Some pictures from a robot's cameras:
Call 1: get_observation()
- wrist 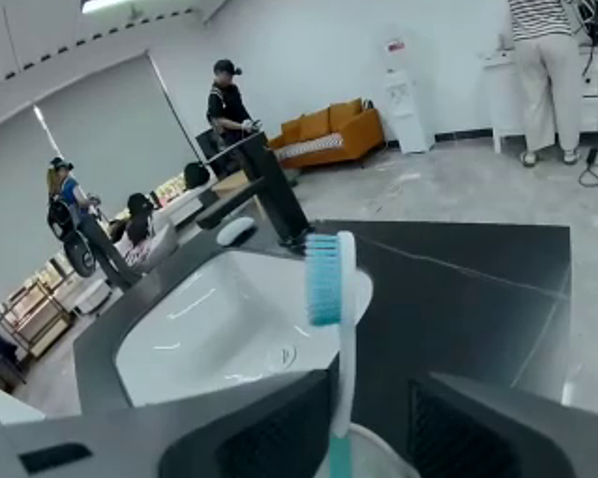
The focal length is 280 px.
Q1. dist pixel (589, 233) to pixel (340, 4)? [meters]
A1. 3.19

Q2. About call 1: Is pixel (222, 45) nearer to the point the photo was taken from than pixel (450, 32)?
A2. no

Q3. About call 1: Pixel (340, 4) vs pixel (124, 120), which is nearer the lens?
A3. pixel (340, 4)

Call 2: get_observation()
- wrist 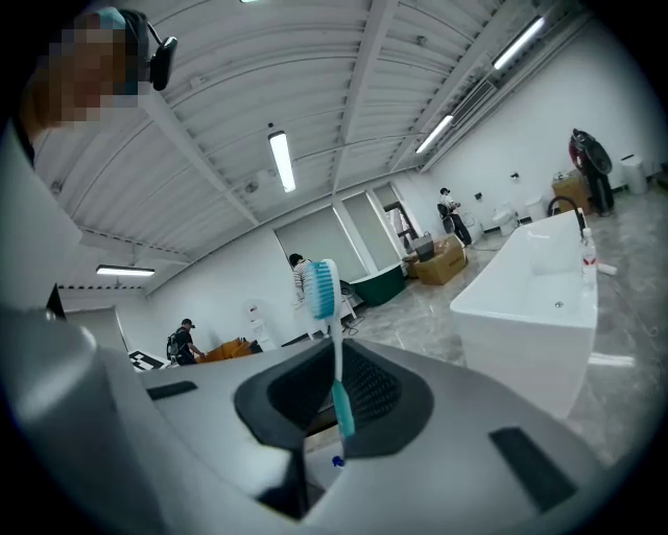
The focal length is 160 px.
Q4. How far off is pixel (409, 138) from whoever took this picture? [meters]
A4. 2.67

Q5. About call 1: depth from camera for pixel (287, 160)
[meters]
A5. 3.62

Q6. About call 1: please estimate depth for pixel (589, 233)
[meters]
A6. 0.90

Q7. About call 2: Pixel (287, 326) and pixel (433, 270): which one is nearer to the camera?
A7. pixel (433, 270)

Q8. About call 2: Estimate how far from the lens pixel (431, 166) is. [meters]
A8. 3.92

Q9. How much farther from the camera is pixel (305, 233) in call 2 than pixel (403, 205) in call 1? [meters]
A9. 1.73

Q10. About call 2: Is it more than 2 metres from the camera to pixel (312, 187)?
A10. yes

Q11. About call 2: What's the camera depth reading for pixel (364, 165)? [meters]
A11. 3.33

